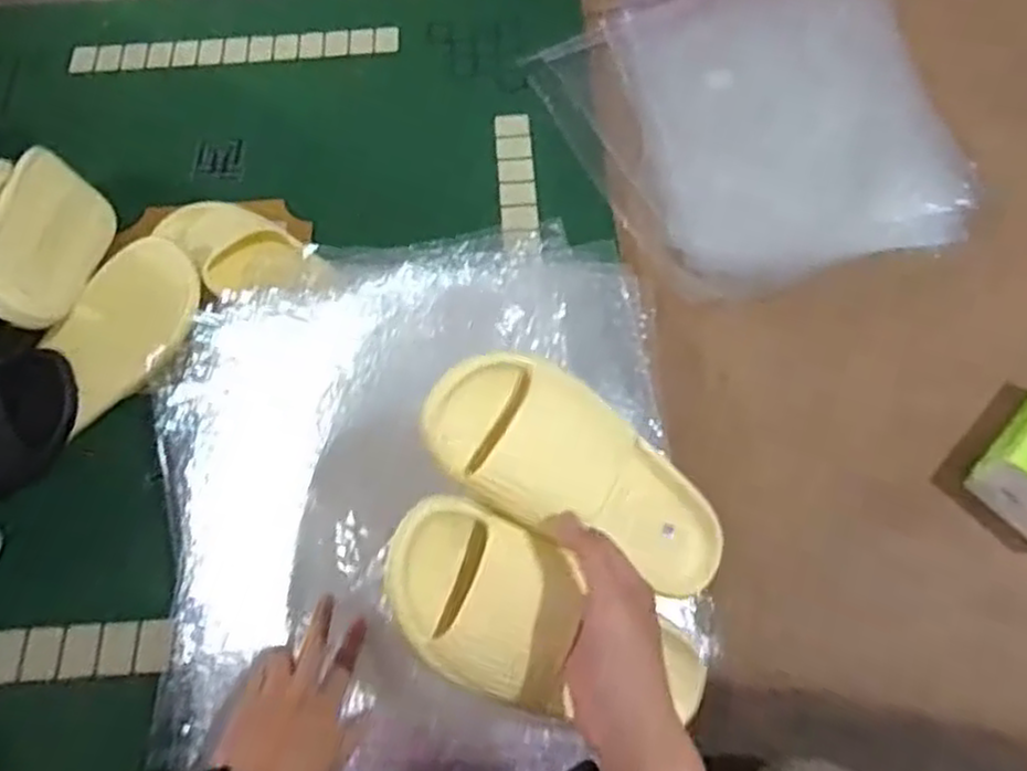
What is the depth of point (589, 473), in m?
0.513
